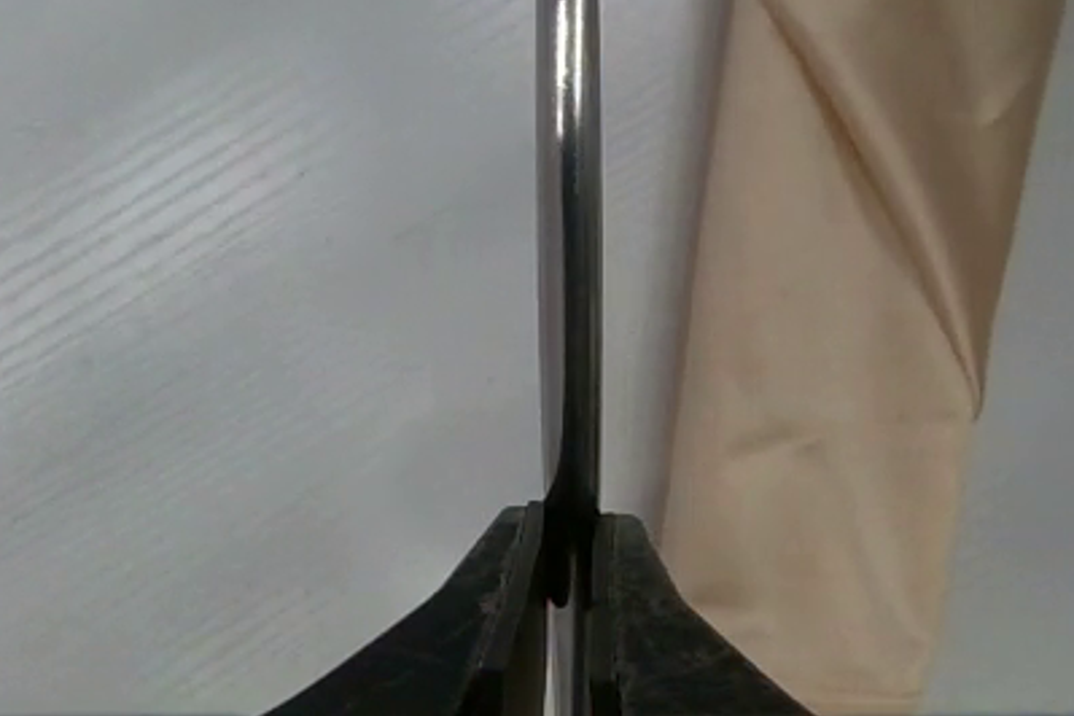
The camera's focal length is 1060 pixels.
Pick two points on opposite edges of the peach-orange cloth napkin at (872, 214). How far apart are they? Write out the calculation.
Real size ~ 7.8 cm
Edges: (707, 181), (1007, 242)
Apparent size = sqrt((1007 - 707)**2 + (242 - 181)**2) = 306 px
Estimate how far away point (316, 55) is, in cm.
23.9
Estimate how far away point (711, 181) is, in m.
0.26
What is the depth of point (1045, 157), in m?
0.28
